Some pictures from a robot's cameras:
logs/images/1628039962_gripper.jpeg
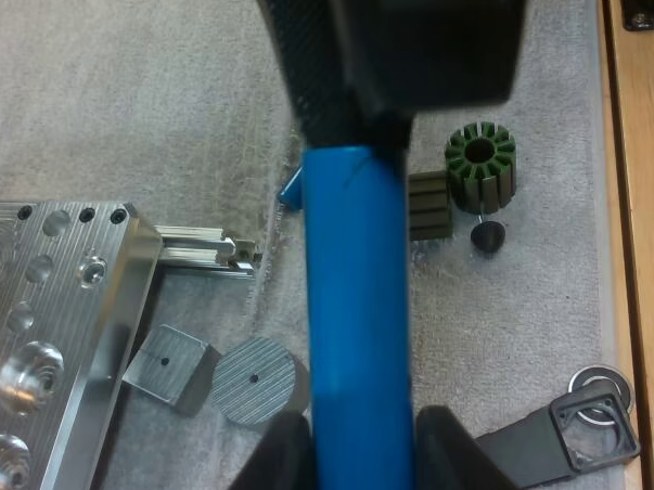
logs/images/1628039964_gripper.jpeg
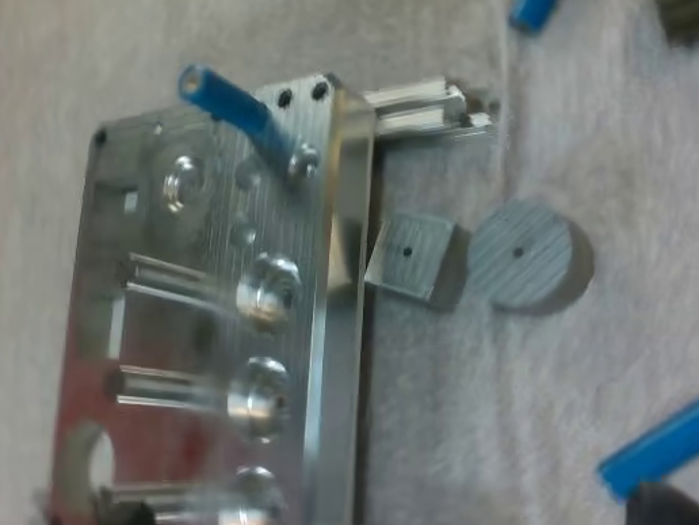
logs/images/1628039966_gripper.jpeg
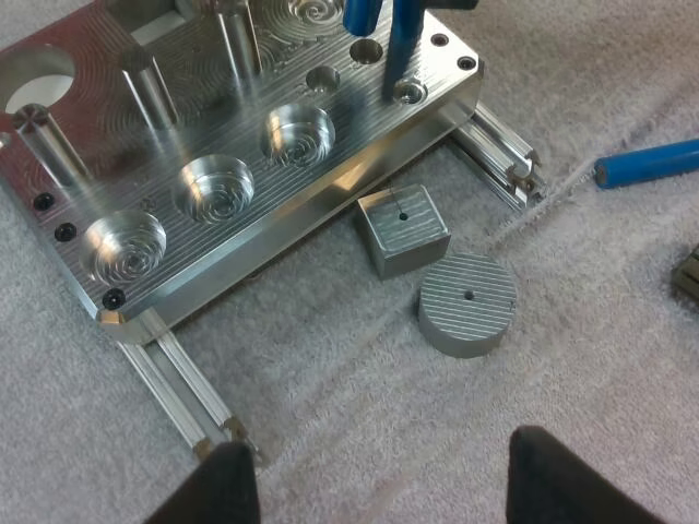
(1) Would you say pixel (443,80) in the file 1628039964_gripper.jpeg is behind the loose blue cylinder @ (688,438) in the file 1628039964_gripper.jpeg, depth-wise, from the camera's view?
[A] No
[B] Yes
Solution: [B] Yes
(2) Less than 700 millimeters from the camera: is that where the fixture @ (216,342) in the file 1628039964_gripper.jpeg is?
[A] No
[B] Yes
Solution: [B] Yes
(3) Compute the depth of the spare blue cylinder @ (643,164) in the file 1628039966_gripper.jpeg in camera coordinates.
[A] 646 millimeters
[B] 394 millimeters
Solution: [B] 394 millimeters
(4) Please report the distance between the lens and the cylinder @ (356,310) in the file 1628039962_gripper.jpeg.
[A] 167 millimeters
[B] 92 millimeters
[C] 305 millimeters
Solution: [B] 92 millimeters
